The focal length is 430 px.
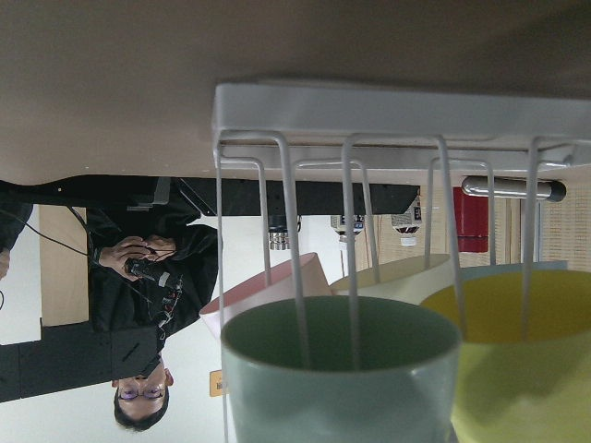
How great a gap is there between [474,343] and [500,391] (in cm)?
1.7

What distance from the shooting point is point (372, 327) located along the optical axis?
16.7 centimetres

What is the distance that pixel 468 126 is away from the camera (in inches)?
5.96

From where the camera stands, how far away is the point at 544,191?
0.60 metres

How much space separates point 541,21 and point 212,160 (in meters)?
0.27

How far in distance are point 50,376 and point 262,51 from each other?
1.05 meters

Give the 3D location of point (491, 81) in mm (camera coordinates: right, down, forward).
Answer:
(65, -47, 142)

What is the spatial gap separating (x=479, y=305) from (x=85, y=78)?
0.17 m

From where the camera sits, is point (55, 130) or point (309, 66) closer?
point (309, 66)

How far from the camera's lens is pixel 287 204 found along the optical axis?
0.545 feet

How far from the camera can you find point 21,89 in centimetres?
14.1

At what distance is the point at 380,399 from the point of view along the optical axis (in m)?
0.10

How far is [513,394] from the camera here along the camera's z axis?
0.452 feet

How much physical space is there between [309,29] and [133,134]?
6.09 inches

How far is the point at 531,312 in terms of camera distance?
18.1 centimetres

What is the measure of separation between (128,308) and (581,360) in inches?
53.31

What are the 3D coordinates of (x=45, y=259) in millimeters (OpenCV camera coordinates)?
(-546, 78, 936)

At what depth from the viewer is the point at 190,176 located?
0.49 meters

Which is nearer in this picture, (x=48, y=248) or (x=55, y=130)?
(x=55, y=130)

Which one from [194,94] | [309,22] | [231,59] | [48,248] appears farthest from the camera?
[48,248]

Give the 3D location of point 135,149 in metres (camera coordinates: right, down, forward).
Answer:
(-0.104, -0.048, 0.278)

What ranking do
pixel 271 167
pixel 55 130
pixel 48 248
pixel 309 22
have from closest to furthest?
pixel 309 22 < pixel 55 130 < pixel 271 167 < pixel 48 248
